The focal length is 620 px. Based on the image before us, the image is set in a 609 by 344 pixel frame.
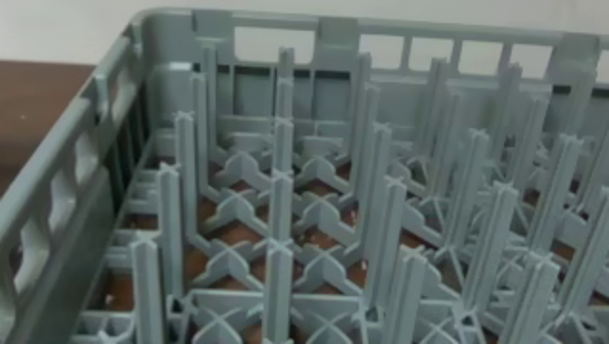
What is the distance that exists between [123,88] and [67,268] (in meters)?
0.14

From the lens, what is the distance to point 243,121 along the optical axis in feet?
1.63

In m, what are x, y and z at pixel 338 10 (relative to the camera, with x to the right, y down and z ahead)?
(0.033, -0.154, 0.589)

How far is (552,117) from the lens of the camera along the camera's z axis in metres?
0.51

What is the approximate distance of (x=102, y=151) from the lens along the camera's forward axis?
0.35 m

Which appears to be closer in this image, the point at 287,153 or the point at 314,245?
the point at 314,245

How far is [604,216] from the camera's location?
30.7 cm

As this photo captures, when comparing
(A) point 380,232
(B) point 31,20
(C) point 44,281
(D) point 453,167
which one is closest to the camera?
(C) point 44,281

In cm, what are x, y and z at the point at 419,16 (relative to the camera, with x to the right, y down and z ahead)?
(11.0, -14.9, 59.3)

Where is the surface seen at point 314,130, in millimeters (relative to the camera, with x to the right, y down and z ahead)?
(8, -33, 500)

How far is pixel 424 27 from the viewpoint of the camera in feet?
1.54

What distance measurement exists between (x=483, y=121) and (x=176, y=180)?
0.30 meters

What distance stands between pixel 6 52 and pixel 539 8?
51.9 centimetres

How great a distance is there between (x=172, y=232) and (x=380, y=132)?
0.12 m

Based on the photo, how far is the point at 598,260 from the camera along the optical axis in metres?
0.32

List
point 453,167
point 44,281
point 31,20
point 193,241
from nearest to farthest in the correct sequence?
point 44,281 → point 193,241 → point 453,167 → point 31,20

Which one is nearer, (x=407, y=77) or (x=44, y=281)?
(x=44, y=281)

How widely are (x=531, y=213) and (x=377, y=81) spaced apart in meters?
0.15

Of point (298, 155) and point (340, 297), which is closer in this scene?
point (340, 297)

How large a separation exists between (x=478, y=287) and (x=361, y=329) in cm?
6.6

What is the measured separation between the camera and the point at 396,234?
0.30 meters

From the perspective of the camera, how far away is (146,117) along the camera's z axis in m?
0.46

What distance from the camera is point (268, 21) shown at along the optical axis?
465 millimetres
